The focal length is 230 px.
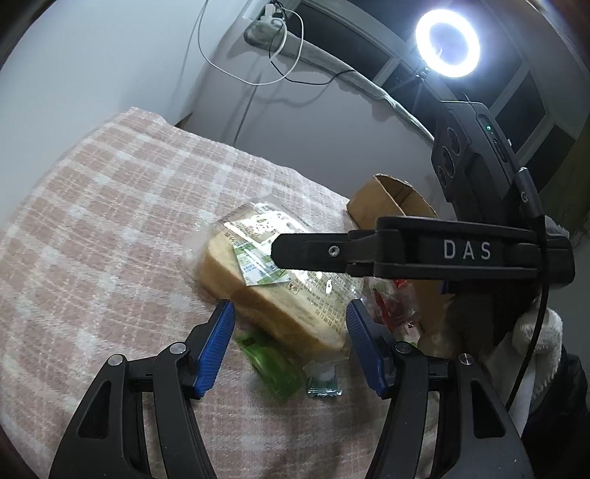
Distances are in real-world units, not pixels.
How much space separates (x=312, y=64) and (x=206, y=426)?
0.68m

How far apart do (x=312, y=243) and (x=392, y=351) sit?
0.06 metres

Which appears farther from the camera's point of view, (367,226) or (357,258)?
(367,226)

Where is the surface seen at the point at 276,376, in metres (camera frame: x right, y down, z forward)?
(-0.008, 0.075, 0.113)

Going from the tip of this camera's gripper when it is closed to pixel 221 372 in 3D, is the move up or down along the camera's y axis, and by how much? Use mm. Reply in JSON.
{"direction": "down", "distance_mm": 33}

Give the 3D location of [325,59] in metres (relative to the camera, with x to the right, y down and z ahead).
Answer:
(0.089, -0.481, 0.438)

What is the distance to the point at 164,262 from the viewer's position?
4.94 inches

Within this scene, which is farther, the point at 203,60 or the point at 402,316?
the point at 203,60

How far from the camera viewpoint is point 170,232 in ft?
0.46

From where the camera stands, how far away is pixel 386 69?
95.8 centimetres

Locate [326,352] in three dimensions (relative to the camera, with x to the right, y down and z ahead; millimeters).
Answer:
(20, 59, 115)

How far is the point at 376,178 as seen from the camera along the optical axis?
9.87 inches

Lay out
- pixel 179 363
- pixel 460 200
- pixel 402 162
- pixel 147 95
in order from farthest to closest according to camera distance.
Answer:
pixel 402 162 > pixel 147 95 > pixel 460 200 > pixel 179 363

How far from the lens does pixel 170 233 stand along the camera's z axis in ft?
0.46

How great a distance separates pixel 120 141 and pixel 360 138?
634 millimetres

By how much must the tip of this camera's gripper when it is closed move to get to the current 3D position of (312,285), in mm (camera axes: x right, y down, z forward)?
(13, -10, 5)

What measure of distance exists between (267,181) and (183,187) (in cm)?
9.5

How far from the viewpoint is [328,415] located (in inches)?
4.42

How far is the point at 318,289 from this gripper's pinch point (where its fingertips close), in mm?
19

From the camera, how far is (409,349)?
73 mm

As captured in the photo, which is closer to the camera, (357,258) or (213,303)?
(357,258)

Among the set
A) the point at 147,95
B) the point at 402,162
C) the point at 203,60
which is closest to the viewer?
the point at 147,95

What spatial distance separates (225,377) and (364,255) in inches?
3.72

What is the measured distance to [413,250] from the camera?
0.06 m

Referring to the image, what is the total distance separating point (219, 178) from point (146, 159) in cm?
7.4

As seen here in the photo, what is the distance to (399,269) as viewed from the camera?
6.1cm

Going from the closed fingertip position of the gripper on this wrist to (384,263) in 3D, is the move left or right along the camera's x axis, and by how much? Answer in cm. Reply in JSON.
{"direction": "right", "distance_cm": 2.8}
